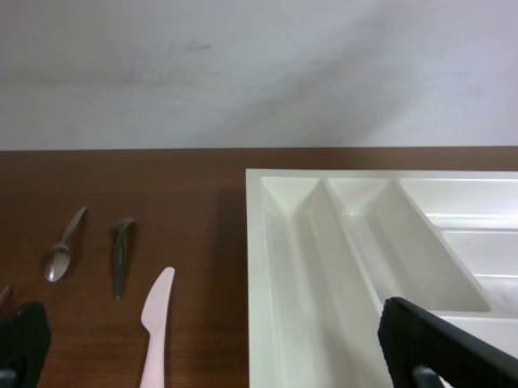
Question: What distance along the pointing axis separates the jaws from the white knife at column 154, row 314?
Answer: approx. 157 mm

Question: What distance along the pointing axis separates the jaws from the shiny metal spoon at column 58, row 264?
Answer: approx. 215 mm

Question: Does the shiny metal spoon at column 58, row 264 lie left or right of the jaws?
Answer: left

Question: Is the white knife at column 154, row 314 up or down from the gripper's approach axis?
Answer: down

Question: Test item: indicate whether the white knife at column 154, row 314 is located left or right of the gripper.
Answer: left

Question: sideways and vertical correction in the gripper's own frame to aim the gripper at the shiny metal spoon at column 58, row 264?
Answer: left: 160 mm, then down: 147 mm

